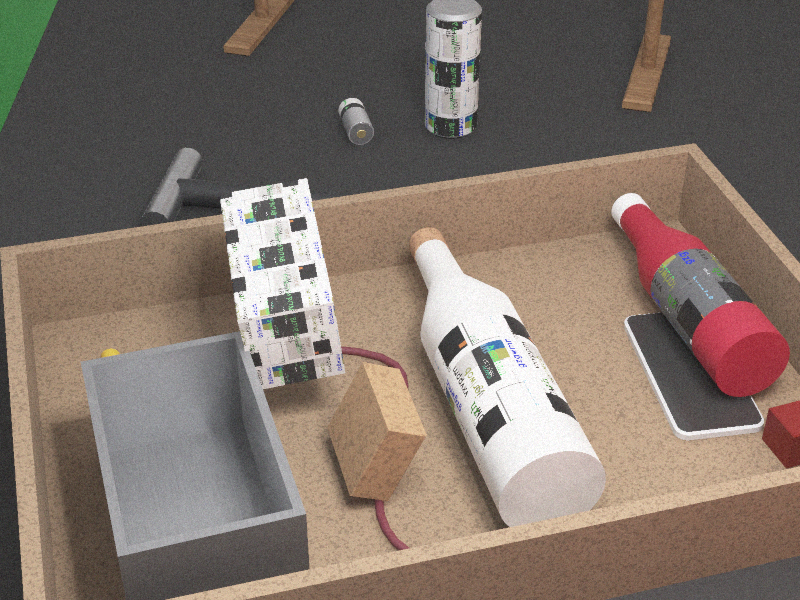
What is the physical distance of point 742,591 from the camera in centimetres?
87.6

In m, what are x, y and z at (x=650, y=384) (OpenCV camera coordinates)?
(0.194, 0.065, 1.032)

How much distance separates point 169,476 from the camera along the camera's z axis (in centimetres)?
95.1

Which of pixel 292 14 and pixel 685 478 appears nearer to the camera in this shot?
pixel 685 478

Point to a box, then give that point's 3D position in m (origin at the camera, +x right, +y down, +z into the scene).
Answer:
(281, 284), at (-0.083, -0.011, 0.928)

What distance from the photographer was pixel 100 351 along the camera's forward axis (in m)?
1.065

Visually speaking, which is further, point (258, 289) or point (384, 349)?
point (384, 349)

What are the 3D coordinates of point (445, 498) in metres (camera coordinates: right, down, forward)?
(0.032, 0.140, 0.938)

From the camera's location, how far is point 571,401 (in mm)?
1019

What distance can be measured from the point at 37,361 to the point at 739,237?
0.579 metres

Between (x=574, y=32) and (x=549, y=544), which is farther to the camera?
(x=574, y=32)

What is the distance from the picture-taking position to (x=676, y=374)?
1031mm

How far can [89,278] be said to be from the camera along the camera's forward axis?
108.0 cm

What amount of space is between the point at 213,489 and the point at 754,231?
0.478 m

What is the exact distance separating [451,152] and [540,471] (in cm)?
51.0

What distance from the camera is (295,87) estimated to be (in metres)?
1.416

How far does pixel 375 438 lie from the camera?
89.8 centimetres

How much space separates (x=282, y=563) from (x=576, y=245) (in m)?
0.471
